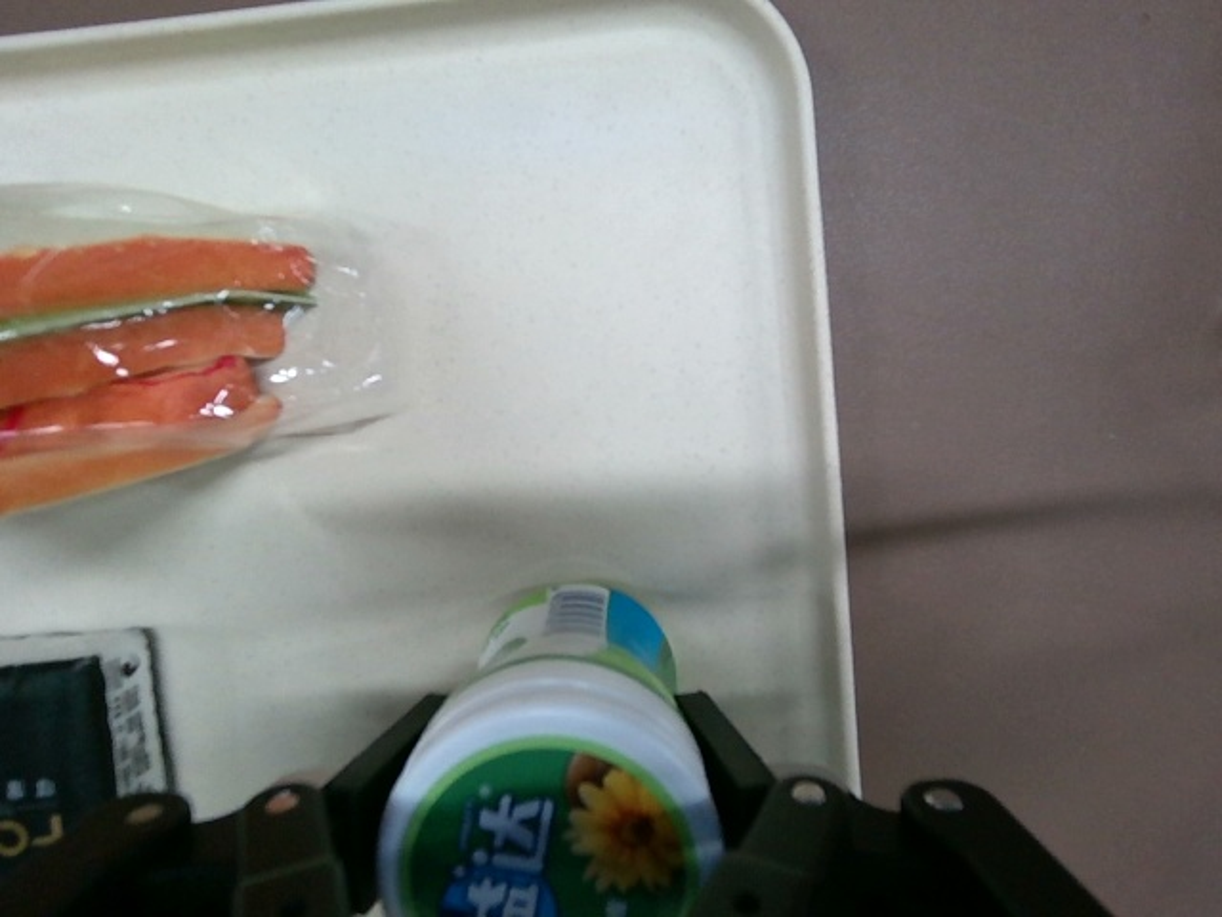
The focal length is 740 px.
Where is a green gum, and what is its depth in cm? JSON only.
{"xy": [558, 763], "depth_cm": 11.1}
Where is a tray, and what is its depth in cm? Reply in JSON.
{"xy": [573, 230], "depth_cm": 18.4}
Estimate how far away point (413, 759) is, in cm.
11.4
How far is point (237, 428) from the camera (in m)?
0.172
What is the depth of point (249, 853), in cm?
9.3
